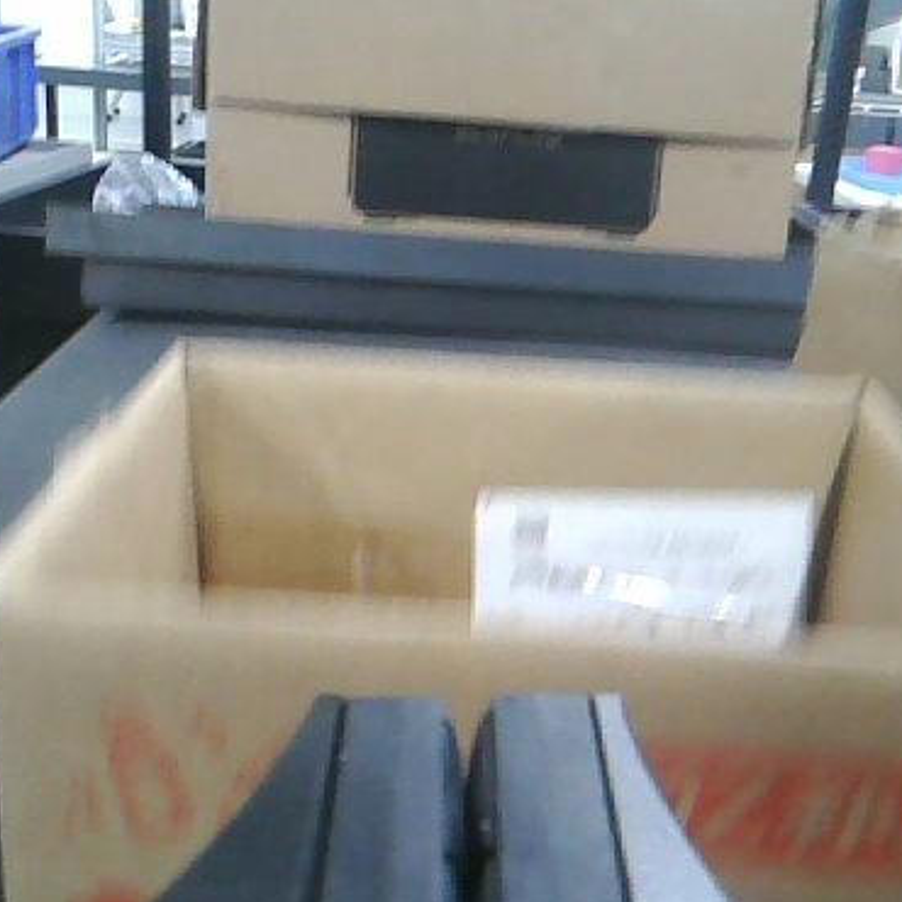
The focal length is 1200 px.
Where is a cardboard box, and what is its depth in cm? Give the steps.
Position in the image: (500, 88)
Edges: (207, 66), (800, 112)
Apparent span = √((800 - 207)² + (112 - 66)²) = 595 px
Actual span ≈ 44.3 cm
Distance from the camera = focal length × actual span / apparent span = 1200 × 44.3 / 595 = 89.3 cm
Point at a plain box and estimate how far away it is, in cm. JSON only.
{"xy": [245, 547], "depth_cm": 37.0}
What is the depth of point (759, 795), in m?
0.225
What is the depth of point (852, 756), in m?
0.222
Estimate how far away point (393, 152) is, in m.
0.917
